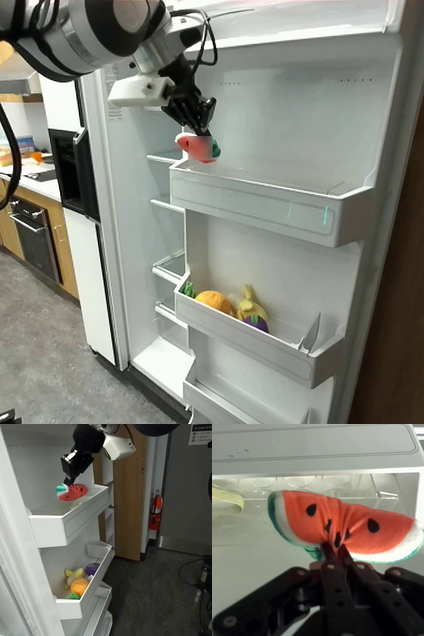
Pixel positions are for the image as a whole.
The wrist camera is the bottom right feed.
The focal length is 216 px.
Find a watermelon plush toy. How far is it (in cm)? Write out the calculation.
Pixel: (367, 532)
Endpoints: (269, 515), (418, 549)
Size in pixels = sqrt((418 - 269)**2 + (549 - 515)**2) = 153 px
True size ~ 11.2 cm
Distance from the camera = focal length * true size / size in pixels = 216 * 11.2 / 153 = 15.8 cm
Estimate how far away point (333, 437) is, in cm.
21.5
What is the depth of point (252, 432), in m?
0.230
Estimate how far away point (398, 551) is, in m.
0.154
